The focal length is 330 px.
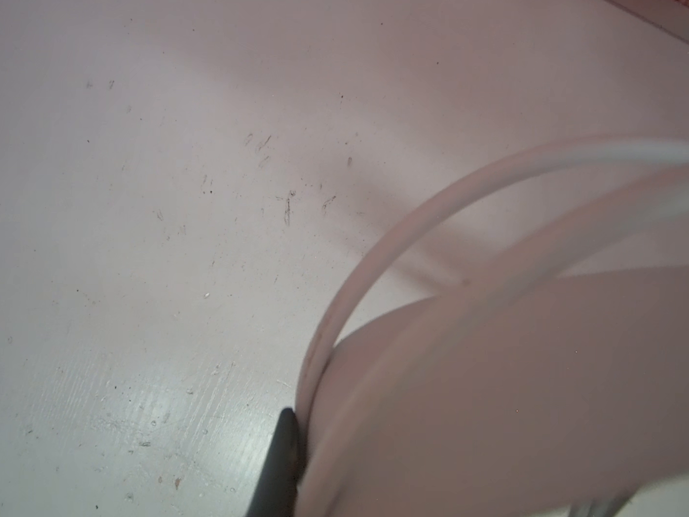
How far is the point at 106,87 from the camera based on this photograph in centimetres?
19.2

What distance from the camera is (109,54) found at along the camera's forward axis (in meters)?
0.19

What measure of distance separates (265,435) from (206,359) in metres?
0.07

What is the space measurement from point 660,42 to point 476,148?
5.77 inches

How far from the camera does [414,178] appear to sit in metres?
0.23

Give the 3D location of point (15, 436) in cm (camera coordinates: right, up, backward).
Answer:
(-23.0, -11.6, -20.5)

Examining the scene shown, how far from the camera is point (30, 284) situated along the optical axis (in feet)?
0.64

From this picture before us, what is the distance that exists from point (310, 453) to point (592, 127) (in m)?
0.28

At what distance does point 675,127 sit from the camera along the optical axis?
0.26 meters

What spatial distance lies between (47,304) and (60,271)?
0.077 feet

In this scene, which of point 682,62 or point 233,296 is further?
point 682,62

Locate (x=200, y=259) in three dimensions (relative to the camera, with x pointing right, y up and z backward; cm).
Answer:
(-9.9, -0.1, -21.4)

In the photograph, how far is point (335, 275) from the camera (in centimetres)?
23.0

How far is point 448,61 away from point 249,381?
248 mm

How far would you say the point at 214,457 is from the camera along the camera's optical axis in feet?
0.75

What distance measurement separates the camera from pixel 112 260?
0.20m

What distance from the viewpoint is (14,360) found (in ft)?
0.65

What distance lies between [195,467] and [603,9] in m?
0.41

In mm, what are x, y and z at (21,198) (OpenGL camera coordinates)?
(-215, 37, -190)

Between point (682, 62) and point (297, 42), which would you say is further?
point (682, 62)

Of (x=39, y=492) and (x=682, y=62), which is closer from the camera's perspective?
(x=39, y=492)
